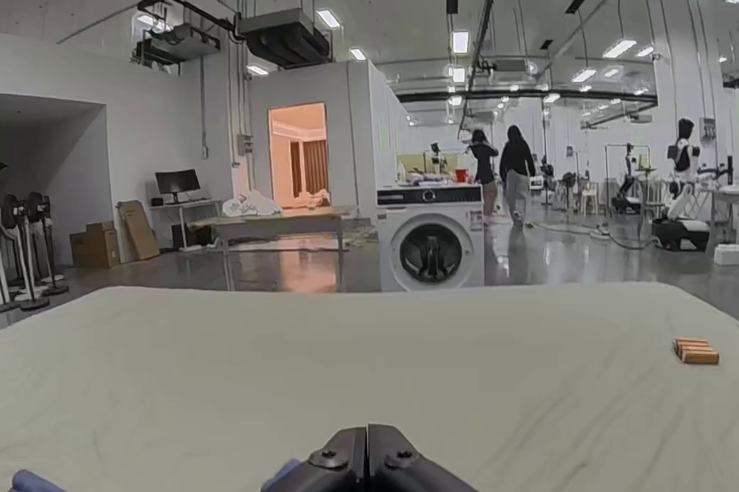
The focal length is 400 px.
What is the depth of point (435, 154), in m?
7.545
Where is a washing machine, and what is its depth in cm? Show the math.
Pixel: (430, 233)
Edges: (378, 239), (482, 235)
Span in pixels = sqrt((482 - 378)**2 + (239 - 235)**2) = 104 px
Actual span ~ 58.6 cm
Distance from the camera = focal length * actual span / span in pixels = 400 * 58.6 / 104 = 225.4 cm
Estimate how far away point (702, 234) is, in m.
3.757
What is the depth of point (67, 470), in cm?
39.2
